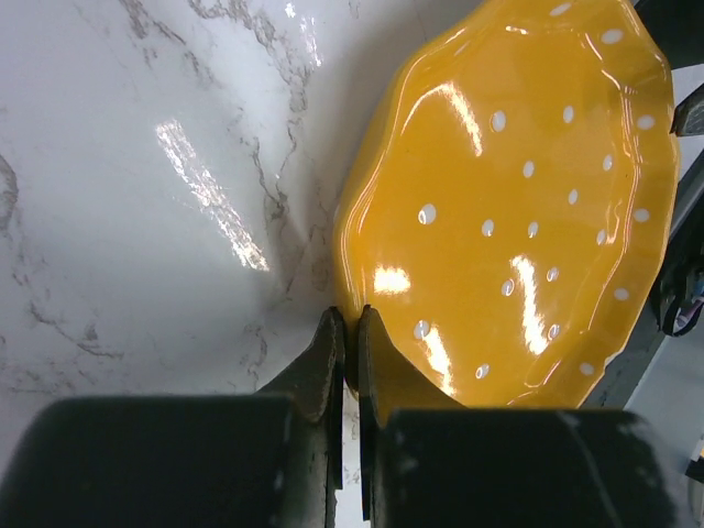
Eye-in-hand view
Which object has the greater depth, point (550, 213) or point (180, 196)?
point (550, 213)
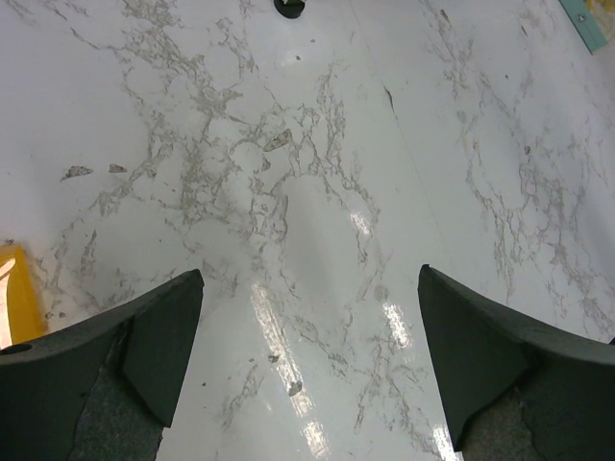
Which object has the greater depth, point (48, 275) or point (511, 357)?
point (48, 275)
